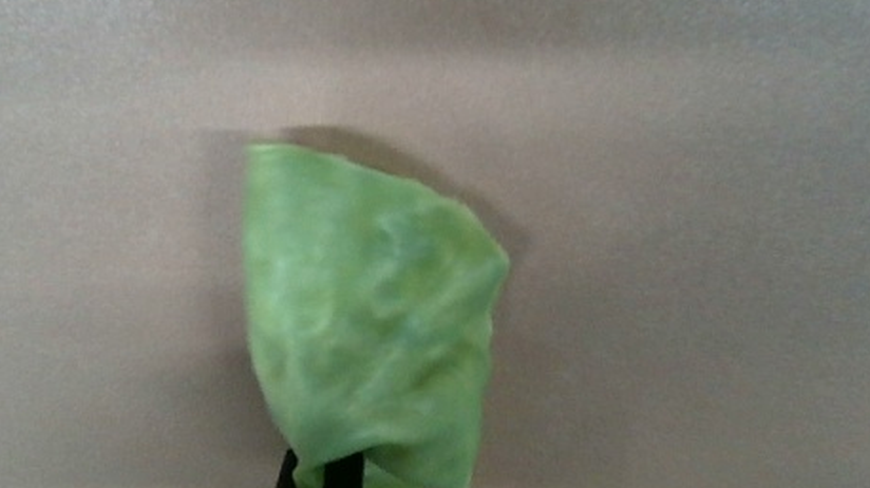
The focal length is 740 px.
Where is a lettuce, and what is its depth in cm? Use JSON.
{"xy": [373, 316], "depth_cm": 13.5}
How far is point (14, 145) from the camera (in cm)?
14.1
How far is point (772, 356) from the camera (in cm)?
15.5
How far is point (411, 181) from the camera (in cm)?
13.8
